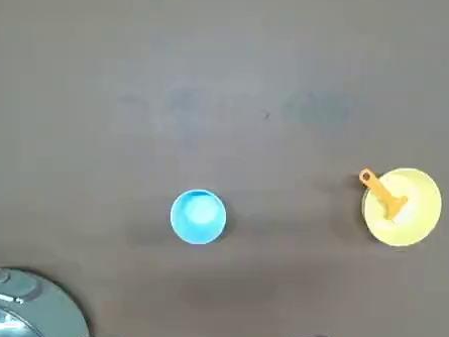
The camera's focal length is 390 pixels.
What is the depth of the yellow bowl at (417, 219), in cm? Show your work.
True size ≈ 11.9 cm
Edge pixels: (374, 236), (431, 179)
Size in pixels = sqrt((431 - 374)^2 + (236 - 179)^2) = 81 px
Depth = focal length * true size / size in pixels = 390 * 11.9 / 81 = 57.3 cm
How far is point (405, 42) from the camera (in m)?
0.585
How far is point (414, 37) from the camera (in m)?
0.584
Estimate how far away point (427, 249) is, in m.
0.646
